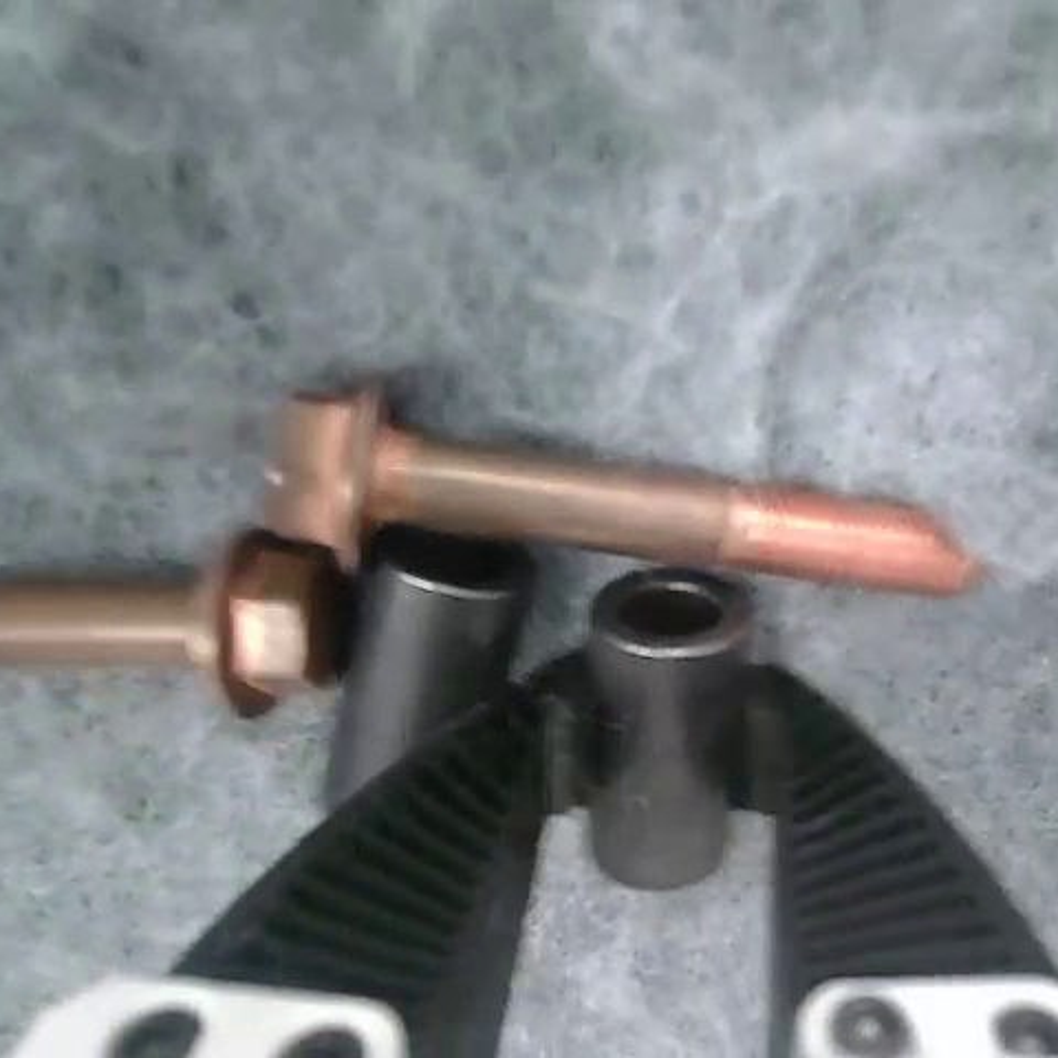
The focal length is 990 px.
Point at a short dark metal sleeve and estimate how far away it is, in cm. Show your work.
Pixel: (444, 605)
Opposite edges: (353, 662), (491, 690)
Size in the image = √((491 - 353)² + (690 - 662)²) = 141 px
Physical size ≈ 1.5 cm
Depth = focal length × physical size / size in the image = 990 × 1.5 / 141 = 10.5 cm
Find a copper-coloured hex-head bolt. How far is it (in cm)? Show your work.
Pixel: (347, 472)
Opposite edges: (268, 473), (909, 505)
Size in the image = √((909 - 268)² + (505 - 473)²) = 642 px
Physical size ≈ 6.9 cm
Depth = focal length × physical size / size in the image = 990 × 6.9 / 642 = 10.6 cm
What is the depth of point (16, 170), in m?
0.10
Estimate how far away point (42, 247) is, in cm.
9.9
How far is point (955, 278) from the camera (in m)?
0.10
